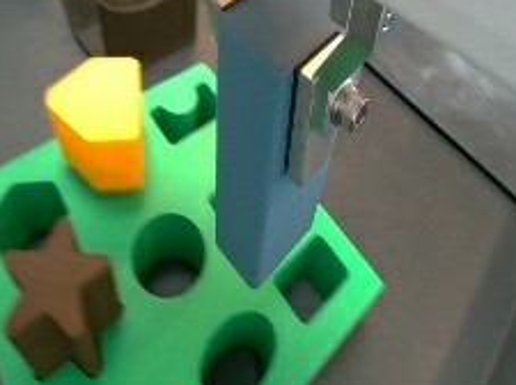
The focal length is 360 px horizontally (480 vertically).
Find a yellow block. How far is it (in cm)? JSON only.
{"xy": [97, 111], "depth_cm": 23.9}
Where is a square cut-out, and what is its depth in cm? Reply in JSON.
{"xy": [313, 276], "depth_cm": 30.9}
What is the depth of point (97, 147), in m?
0.232
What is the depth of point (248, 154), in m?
0.136
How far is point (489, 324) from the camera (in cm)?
32.5
